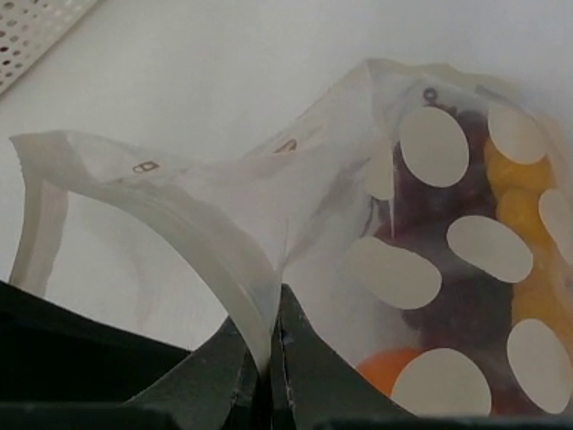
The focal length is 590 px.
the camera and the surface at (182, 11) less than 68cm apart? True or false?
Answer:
true
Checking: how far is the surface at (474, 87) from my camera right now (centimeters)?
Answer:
31.2
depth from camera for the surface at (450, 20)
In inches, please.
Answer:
13.0
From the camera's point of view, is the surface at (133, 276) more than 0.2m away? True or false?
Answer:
true
